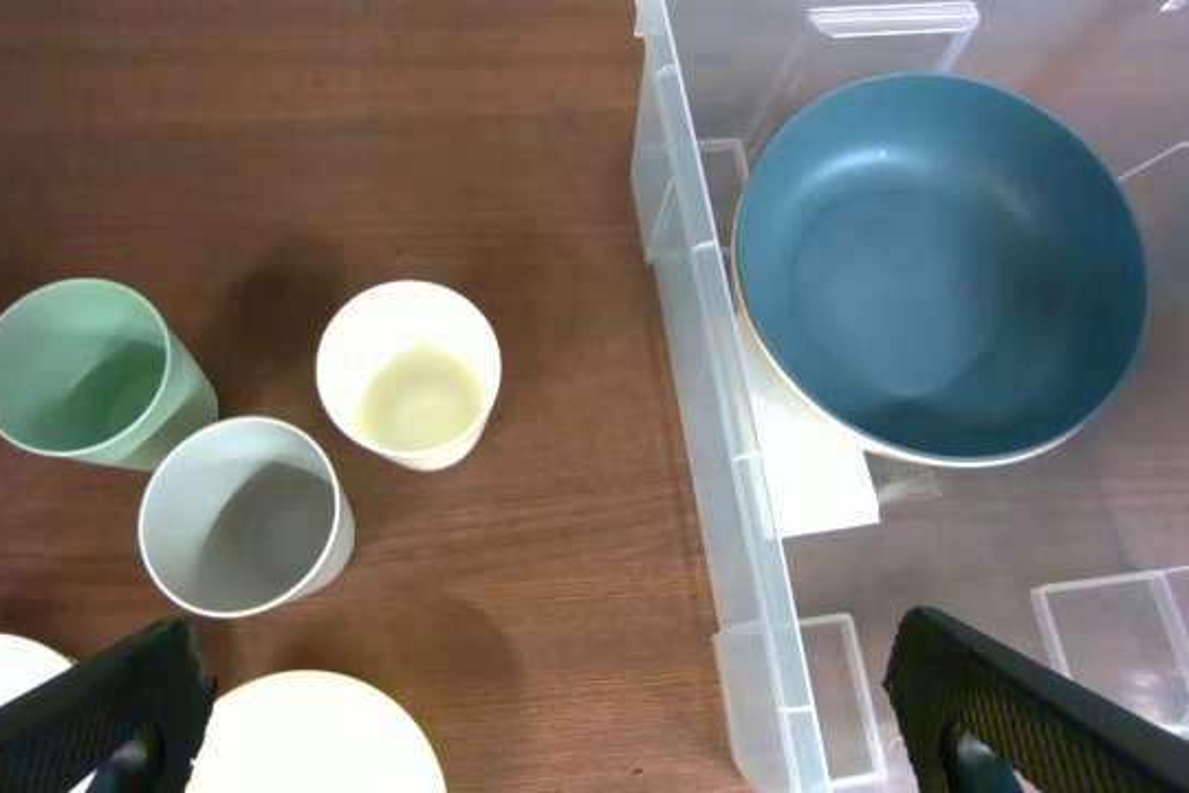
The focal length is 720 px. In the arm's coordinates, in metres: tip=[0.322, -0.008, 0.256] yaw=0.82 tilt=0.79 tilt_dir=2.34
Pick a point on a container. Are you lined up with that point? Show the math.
Container: pixel (1086, 547)
Spot straight below the gripper: (526, 644)
Offset right in the image ≈ 0.300 m
Offset up in the image ≈ 0.050 m
Image right, in the arm's axes = (cos(yaw), sin(yaw)) = (cos(0.82), sin(0.82)) = (0.682, 0.731)
Image up, in the arm's axes = (-sin(yaw), cos(yaw)) = (-0.731, 0.682)
Move = offset right * image right + offset up * image up = 0.300 * (0.682, 0.731) + 0.050 * (-0.731, 0.682) = (0.168, 0.253) m
New position = tip + move = (0.322, -0.008) + (0.168, 0.253) = (0.490, 0.245) m
Length of the move = sqrt(0.168^2 + 0.253^2) = 0.304 m
Lined up (within 0.02 m)? 0.304 >= 0.02, so no
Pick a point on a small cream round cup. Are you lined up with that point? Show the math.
Small cream round cup: pixel (243, 514)
Spot straight below the gripper: (526, 644)
Offset right in the image ≈ -0.139 m
Offset up in the image ≈ 0.058 m
Image right, in the arm's axes = (cos(yaw), sin(yaw)) = (cos(0.82), sin(0.82)) = (0.682, 0.731)
Image up, in the arm's axes = (-sin(yaw), cos(yaw)) = (-0.731, 0.682)
Move = offset right * image right + offset up * image up = -0.139 * (0.682, 0.731) + 0.058 * (-0.731, 0.682) = (-0.137, -0.062) m
New position = tip + move = (0.322, -0.008) + (-0.137, -0.062) = (0.185, -0.070) m
Length of the move = sqrt((-0.137)^2 + (-0.062)^2) = 0.150 m
Lined up (within 0.02 m)? 0.150 >= 0.02, so no
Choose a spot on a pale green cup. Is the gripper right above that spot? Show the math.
Pale green cup: pixel (97, 395)
Spot straight below the gripper: (526, 644)
Offset right in the image ≈ -0.215 m
Offset up in the image ≈ 0.115 m
Image right, in the arm's axes = (cos(yaw), sin(yaw)) = (cos(0.82), sin(0.82)) = (0.682, 0.731)
Image up, in the arm's axes = (-sin(yaw), cos(yaw)) = (-0.731, 0.682)
Move = offset right * image right + offset up * image up = -0.215 * (0.682, 0.731) + 0.115 * (-0.731, 0.682) = (-0.231, -0.079) m
New position = tip + move = (0.322, -0.008) + (-0.231, -0.079) = (0.091, -0.087) m
Length of the move = sqrt((-0.231)^2 + (-0.079)^2) = 0.244 m
Lined up (within 0.02 m)? 0.244 >= 0.02, so no
